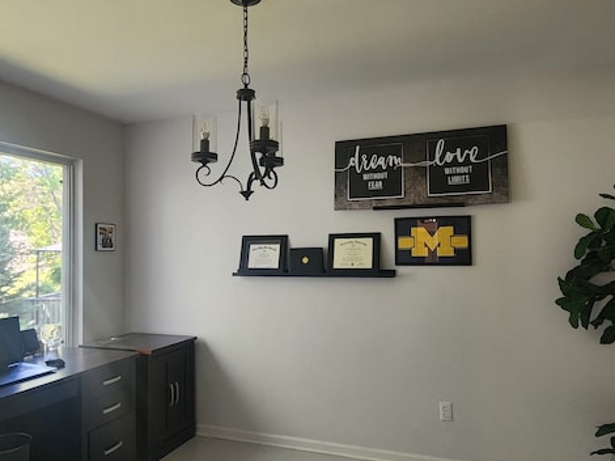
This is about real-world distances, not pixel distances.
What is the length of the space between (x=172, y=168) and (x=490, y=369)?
2.71 m

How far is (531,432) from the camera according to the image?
306 cm

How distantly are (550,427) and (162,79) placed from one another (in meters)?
3.14

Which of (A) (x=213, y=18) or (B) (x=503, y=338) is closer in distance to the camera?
(A) (x=213, y=18)

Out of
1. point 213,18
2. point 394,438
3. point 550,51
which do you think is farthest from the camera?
point 394,438

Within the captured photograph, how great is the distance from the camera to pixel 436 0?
7.20 ft

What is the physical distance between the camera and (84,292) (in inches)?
142

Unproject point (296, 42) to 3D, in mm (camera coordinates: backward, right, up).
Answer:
(-2575, -61, 968)

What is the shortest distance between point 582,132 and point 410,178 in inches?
39.6

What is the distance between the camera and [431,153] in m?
3.26

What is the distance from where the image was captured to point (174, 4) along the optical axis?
2135mm

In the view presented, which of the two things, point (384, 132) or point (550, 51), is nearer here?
point (550, 51)

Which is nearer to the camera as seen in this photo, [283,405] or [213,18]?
[213,18]

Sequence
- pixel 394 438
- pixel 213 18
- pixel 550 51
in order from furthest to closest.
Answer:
pixel 394 438, pixel 550 51, pixel 213 18

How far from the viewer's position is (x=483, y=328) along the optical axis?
3.16 metres

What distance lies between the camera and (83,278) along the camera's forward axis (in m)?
3.59

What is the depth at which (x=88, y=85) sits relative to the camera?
3.12 metres

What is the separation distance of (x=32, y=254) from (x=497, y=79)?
3243mm

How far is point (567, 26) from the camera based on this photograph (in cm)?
250

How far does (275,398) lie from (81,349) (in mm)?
1406

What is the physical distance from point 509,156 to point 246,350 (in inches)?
87.4

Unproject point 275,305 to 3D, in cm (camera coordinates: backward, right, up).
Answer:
(-360, -24, -55)

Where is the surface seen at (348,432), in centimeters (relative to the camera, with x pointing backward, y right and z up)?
(-341, 28, -138)
